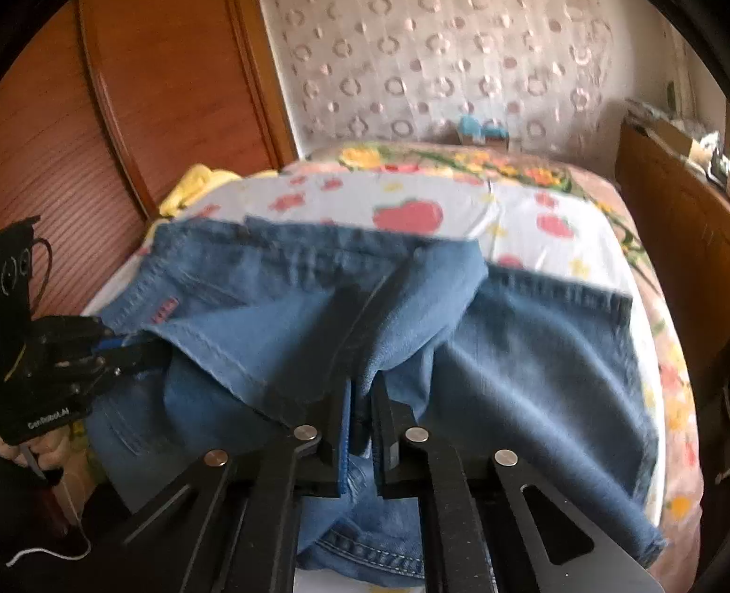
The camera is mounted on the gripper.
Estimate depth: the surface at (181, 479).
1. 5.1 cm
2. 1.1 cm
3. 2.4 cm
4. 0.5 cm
1
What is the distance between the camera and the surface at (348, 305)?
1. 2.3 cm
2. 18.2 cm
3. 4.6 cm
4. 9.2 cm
2
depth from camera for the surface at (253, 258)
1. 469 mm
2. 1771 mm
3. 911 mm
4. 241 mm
4
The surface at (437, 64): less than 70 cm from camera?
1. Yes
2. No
2
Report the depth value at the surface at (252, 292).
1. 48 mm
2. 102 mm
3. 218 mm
3
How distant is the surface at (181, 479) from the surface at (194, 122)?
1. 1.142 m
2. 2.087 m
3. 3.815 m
1
